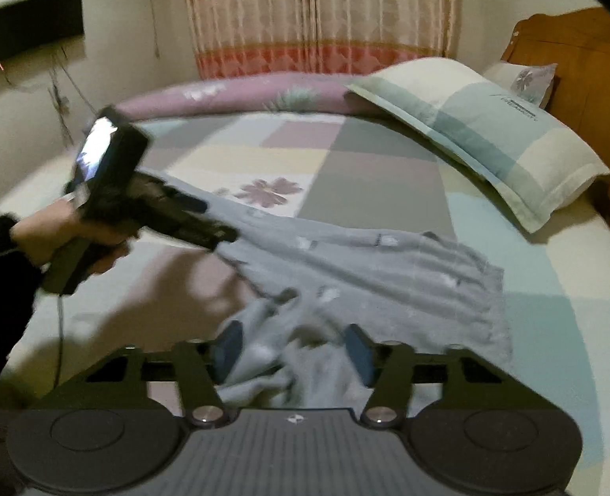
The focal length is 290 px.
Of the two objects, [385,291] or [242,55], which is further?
[242,55]

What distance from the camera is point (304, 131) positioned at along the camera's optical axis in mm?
750

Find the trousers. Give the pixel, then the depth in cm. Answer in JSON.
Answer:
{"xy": [384, 265], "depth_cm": 35.4}

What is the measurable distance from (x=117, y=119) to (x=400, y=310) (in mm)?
323

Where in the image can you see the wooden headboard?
(573, 55)

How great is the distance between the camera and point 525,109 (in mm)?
442

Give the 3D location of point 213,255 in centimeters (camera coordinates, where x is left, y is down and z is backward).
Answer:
(12.2, 0.9, -37.8)

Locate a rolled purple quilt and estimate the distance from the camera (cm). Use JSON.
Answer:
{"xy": [246, 94], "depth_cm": 91.0}

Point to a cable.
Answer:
(61,344)

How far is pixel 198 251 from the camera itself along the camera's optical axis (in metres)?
0.384

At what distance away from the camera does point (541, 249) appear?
0.365m

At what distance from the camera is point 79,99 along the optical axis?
4.643 ft

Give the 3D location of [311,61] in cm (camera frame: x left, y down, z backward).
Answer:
(-5.8, -157.6, -212.5)

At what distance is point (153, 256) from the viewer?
38.0 centimetres

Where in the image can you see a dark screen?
(37, 24)

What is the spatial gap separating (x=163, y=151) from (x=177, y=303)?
559 millimetres

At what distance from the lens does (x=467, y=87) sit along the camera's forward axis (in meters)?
0.541

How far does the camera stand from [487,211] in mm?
446

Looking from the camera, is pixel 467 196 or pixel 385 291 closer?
pixel 385 291

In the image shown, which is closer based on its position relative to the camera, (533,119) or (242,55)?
(533,119)

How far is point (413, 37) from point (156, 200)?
2.494m

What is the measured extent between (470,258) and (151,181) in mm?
413

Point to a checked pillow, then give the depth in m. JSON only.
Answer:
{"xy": [483, 123], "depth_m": 0.481}
